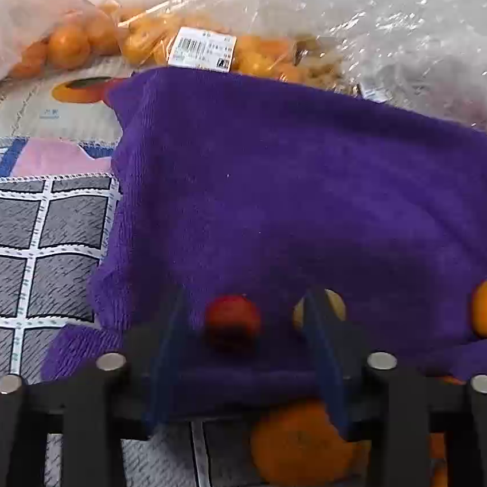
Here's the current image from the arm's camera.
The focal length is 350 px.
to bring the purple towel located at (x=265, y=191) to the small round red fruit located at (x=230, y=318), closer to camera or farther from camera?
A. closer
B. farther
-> A. closer
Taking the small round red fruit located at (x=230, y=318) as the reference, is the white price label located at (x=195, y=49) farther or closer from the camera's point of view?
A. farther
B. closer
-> A. farther
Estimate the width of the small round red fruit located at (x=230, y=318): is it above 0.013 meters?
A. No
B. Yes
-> B. Yes
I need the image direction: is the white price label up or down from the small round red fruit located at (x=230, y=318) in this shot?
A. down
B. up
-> B. up
